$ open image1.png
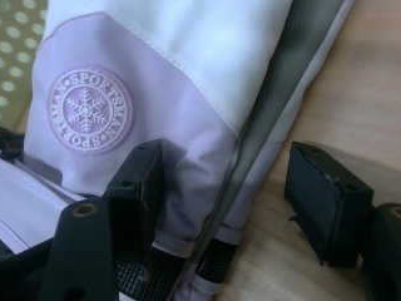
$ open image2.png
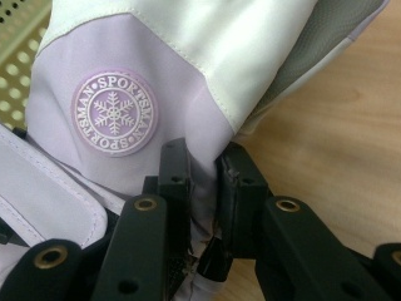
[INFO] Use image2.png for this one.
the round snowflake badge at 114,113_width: 1 inch
